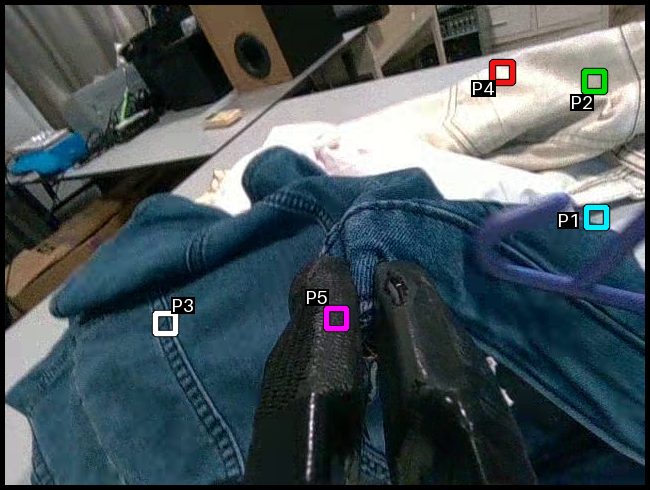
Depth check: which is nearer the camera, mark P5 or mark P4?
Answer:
Mark P5
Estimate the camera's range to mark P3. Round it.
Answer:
20 cm
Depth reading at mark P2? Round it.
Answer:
30 cm
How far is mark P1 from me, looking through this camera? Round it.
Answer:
28 cm
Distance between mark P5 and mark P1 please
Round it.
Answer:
28 cm
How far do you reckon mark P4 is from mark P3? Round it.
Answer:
32 cm
